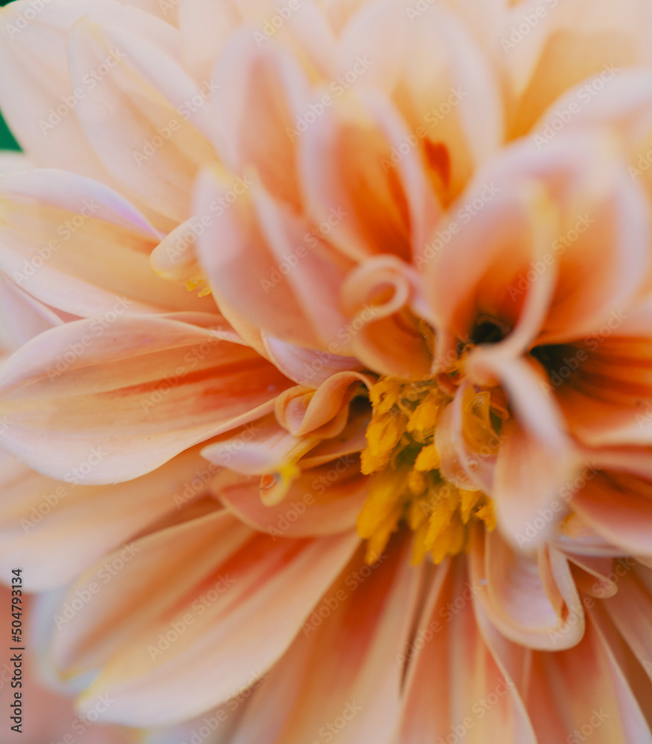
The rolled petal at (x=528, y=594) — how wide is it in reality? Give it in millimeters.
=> 10
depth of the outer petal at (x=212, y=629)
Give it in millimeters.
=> 121
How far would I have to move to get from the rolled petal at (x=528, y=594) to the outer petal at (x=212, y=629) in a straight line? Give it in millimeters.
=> 34
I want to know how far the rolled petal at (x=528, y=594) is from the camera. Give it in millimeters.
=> 114
